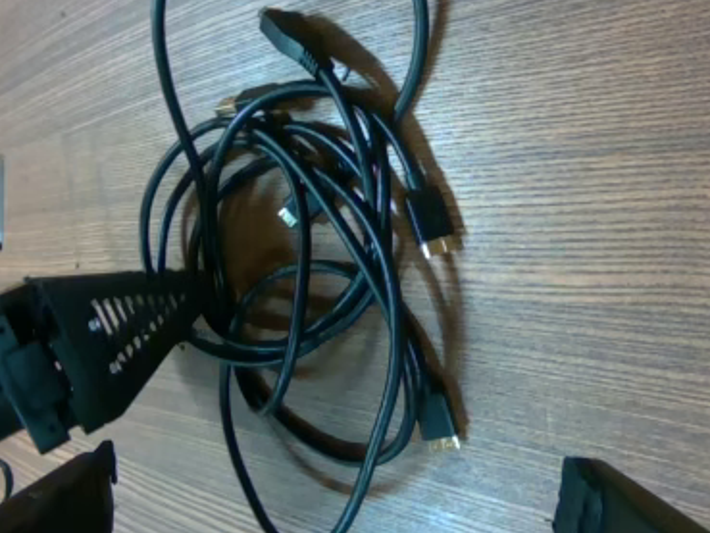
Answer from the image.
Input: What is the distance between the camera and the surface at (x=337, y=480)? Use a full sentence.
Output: The distance between the lens and the surface at (x=337, y=480) is 0.304 meters.
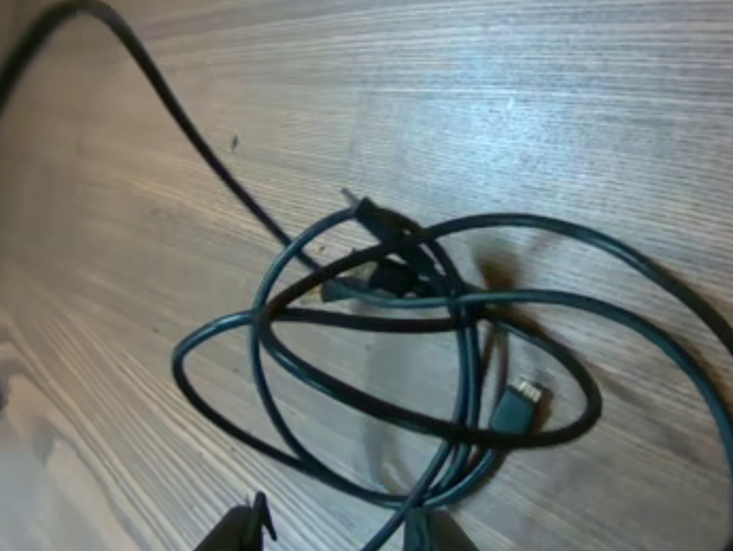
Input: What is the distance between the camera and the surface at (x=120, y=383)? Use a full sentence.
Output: The distance between the lens and the surface at (x=120, y=383) is 0.534 meters.
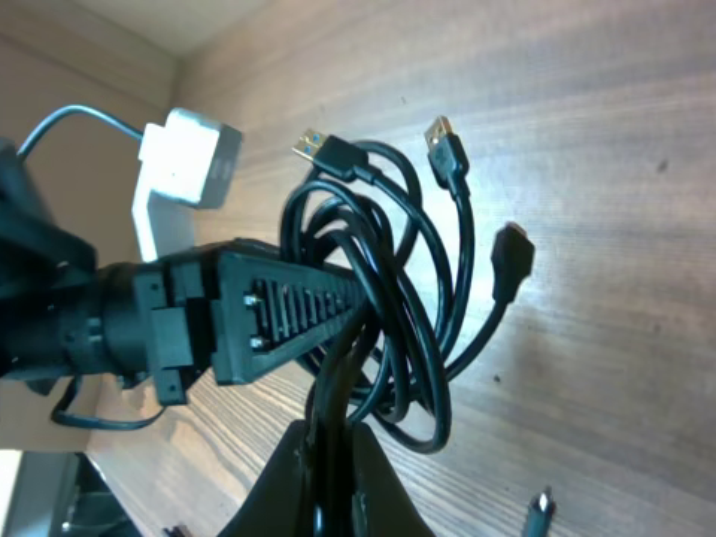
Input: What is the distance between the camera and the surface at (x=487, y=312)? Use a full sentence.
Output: The distance between the lens and the surface at (x=487, y=312) is 0.356 meters.
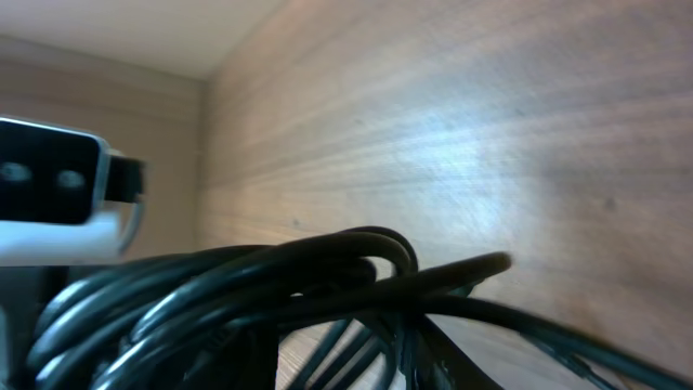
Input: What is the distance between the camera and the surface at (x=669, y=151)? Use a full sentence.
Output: The distance between the lens and the surface at (x=669, y=151) is 0.177 meters.
